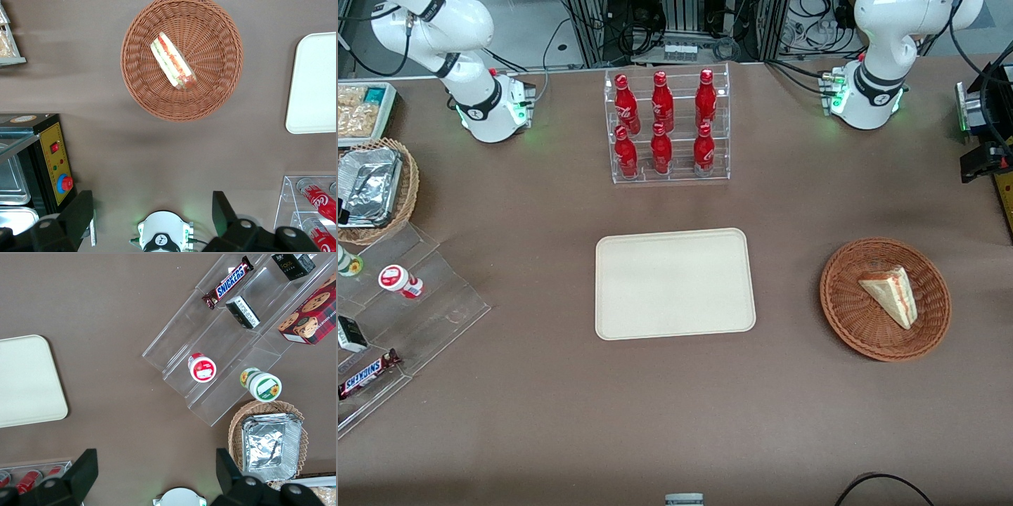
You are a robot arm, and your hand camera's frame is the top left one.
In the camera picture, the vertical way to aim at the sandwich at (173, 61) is up.
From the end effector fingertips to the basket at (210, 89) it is 0.430 m.
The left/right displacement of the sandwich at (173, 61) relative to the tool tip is 0.023 m to the right.
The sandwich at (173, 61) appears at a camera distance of 0.442 m.
